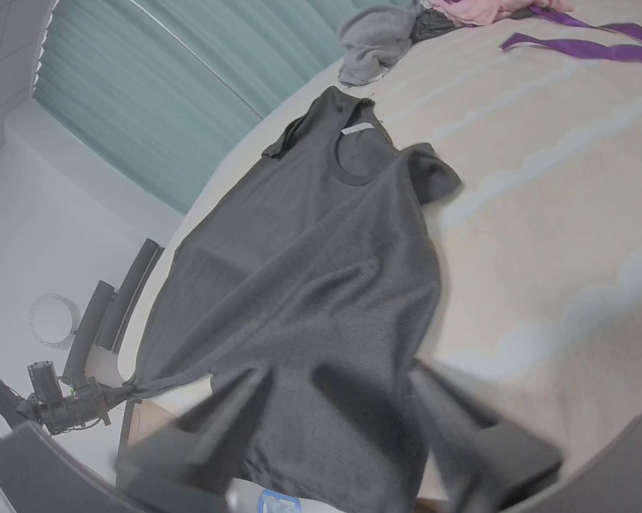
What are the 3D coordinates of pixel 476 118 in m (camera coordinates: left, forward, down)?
(-0.117, 0.127, -0.104)

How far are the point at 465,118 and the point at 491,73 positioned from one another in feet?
0.283

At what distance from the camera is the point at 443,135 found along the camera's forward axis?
14.2 cm

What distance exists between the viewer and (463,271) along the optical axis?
90 millimetres

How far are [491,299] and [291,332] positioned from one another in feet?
0.407

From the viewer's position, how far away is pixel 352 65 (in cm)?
29.9

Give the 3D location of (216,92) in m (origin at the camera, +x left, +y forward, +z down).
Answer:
(0.803, 1.346, -1.230)

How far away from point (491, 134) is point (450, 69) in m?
0.160

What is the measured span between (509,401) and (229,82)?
6.393 feet

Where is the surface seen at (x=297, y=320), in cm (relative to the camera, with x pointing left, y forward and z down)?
(1.6, 15.4, 4.5)

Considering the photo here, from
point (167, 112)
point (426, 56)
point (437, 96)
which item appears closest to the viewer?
point (437, 96)

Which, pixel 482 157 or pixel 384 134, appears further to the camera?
pixel 384 134

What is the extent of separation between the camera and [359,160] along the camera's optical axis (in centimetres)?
19.0

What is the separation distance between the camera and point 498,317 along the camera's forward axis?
0.070 m

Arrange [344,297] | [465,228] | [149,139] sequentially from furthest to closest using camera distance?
[149,139] > [344,297] > [465,228]

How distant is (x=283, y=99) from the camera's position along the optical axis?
1.391 metres

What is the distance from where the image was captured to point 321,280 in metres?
0.149

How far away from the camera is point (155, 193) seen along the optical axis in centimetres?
216.4

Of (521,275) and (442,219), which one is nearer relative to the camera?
(521,275)

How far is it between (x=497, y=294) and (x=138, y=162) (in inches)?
110.93

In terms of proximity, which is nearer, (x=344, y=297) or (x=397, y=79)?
(x=344, y=297)

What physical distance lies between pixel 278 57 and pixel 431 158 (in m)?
1.677

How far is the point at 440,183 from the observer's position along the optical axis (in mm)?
114
